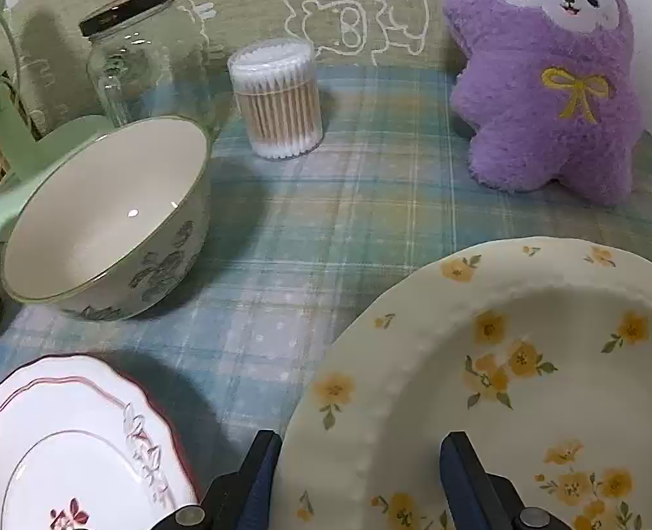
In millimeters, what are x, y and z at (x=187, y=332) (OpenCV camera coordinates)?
(-72, 32, 196)

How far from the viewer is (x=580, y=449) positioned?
108 millimetres

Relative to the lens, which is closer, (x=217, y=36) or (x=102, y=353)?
(x=102, y=353)

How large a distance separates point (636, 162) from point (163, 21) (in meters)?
0.37

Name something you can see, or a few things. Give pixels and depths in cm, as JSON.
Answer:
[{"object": "worktop", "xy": [369, 195], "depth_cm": 24.1}, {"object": "red-trimmed plate", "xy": [58, 467], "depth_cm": 14.8}, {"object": "plush toy", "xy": [548, 65], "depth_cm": 18.4}, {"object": "yellow-flowered plate", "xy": [538, 403], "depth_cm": 12.1}]

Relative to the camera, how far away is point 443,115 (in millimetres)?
293

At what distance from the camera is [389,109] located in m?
0.30

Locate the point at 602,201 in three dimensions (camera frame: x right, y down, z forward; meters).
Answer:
(0.178, -0.050, 0.215)

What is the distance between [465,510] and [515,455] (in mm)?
48

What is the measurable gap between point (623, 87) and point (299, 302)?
0.773 ft

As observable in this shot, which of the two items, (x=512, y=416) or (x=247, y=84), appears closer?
(x=512, y=416)

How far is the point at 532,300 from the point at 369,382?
6.6 centimetres

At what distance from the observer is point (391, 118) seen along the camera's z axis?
296 mm

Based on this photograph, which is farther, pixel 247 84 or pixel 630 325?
pixel 247 84

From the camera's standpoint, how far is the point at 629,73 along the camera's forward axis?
0.18 meters

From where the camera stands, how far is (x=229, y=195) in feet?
0.85

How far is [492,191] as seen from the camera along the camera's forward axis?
0.766 feet

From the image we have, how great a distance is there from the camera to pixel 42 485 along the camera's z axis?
0.468 ft
